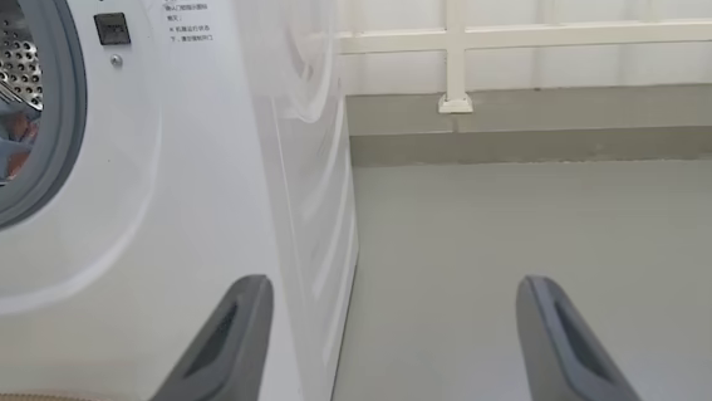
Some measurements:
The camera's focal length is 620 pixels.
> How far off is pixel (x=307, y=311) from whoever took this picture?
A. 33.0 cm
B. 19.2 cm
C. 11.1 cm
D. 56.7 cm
D
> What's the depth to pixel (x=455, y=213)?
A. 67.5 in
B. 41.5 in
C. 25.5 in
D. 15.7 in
B
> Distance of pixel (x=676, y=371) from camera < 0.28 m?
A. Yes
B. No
B
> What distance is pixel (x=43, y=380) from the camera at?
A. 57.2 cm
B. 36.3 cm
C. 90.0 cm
A
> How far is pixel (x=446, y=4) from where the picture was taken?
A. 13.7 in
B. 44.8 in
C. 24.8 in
B
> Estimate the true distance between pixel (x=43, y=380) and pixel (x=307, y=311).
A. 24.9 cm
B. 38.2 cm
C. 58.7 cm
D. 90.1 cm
A
